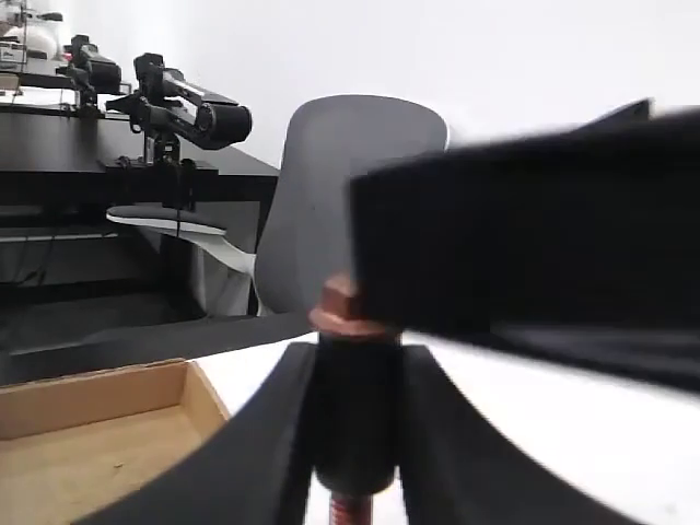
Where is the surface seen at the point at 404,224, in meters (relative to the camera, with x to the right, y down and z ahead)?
(0.007, -0.002, 0.069)

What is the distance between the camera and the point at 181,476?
0.068m

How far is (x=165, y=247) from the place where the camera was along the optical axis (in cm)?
231.3

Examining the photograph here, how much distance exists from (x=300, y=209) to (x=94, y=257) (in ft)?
4.993

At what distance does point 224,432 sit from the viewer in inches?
3.16

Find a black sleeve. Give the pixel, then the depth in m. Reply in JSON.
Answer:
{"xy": [357, 432], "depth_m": 0.104}

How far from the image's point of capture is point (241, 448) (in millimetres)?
75

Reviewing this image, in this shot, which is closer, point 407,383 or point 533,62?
point 407,383

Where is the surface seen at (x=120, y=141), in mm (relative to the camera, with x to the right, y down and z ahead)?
(-664, -281, 1568)

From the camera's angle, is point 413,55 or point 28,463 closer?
point 28,463

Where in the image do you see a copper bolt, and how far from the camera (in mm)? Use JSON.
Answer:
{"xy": [347, 313], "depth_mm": 104}

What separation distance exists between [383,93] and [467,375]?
2.347ft

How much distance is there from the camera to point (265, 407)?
0.287 ft

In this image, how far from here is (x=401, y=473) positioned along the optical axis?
0.353 ft

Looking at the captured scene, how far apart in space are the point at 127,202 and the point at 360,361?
1241 millimetres

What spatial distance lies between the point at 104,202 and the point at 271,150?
19.17 inches

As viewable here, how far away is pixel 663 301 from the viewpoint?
0.061 metres

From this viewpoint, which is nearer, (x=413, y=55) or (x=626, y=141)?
(x=626, y=141)

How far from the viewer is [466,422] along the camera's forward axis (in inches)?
3.32
